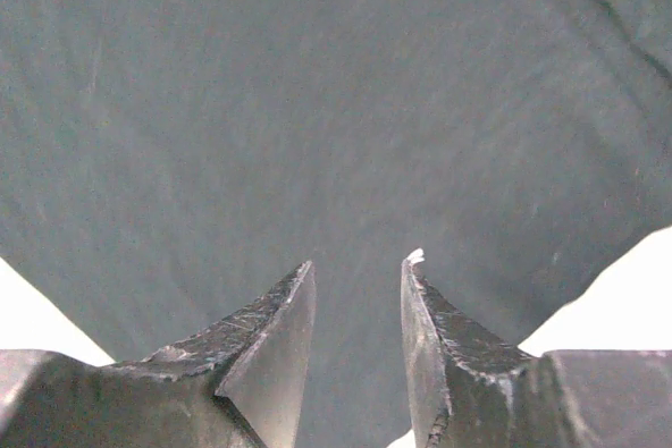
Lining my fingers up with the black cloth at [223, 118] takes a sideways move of 0.075 metres left.
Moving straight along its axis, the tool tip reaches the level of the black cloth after 0.110 metres.
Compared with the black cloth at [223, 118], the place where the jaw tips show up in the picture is lower.
